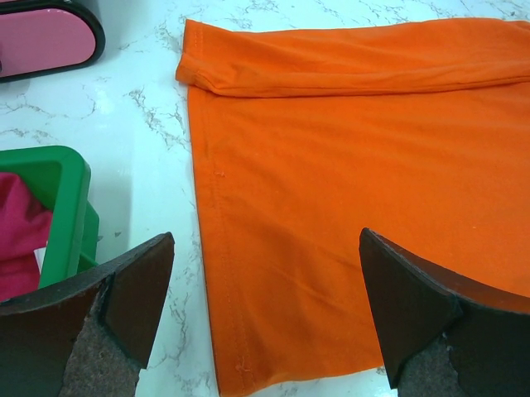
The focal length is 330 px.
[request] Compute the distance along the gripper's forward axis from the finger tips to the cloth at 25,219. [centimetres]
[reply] roughly 2.8 cm
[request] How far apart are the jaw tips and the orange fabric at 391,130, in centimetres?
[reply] roughly 18.8 cm
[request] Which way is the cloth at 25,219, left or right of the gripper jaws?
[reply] left
